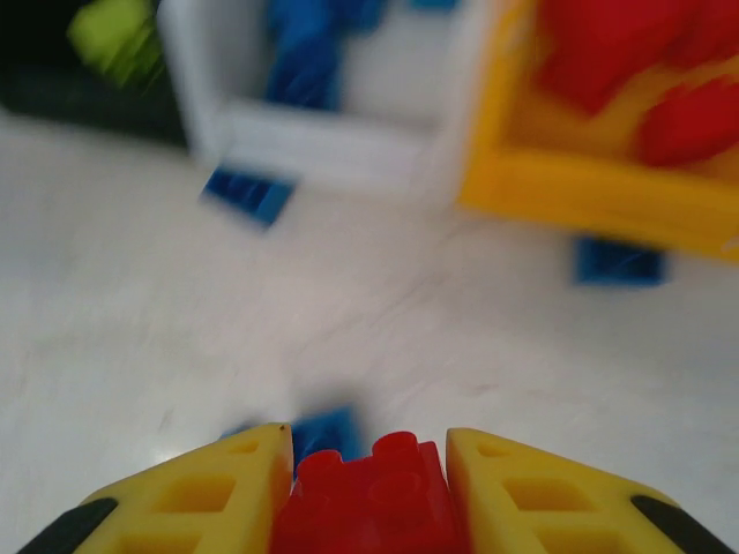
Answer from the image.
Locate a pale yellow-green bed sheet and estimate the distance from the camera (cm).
Pale yellow-green bed sheet not visible
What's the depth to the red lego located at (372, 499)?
7.4 centimetres
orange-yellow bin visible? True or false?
True
